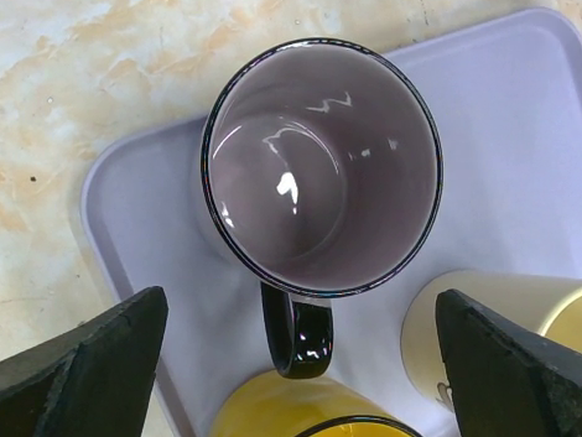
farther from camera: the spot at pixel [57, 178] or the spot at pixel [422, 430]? The spot at pixel [422, 430].
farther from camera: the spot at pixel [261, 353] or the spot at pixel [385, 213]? The spot at pixel [261, 353].
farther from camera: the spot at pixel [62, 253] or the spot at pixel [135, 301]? The spot at pixel [62, 253].
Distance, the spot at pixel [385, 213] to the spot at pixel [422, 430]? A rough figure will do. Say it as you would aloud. One hundred forty-three millimetres.
